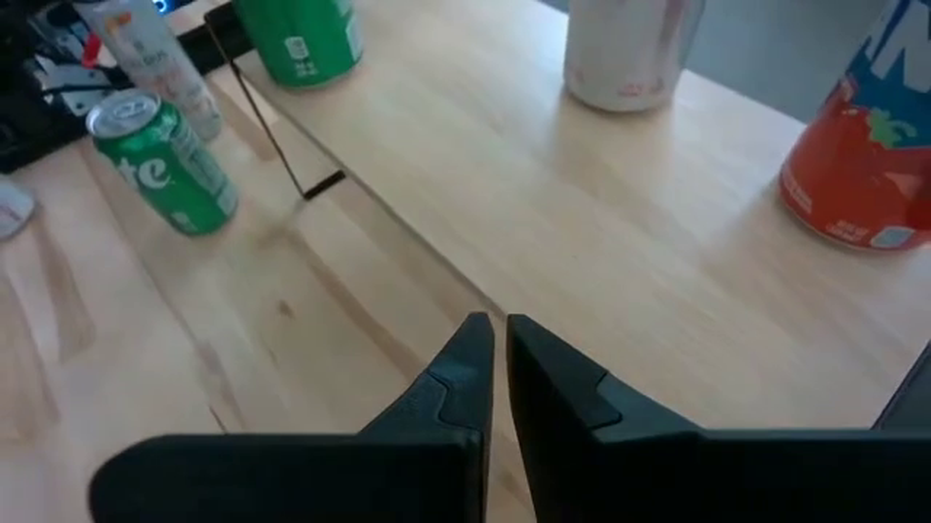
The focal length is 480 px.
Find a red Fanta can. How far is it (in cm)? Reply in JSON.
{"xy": [854, 179], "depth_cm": 18.2}
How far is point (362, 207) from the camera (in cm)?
44.2
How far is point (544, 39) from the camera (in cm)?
31.6
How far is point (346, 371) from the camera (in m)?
0.35
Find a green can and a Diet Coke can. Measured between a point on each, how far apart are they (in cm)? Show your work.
Green can: pixel (143, 135), depth ≈ 34.5 cm
Diet Coke can: pixel (632, 35), depth ≈ 22.4 cm
Gap across the image ≈ 31.7 cm
Depth gap = 34.5 - 22.4 = 12.1 cm
Distance = √(gap across the image² + depth gap²) = √(31.7² + 12.1²) = 33.9 cm
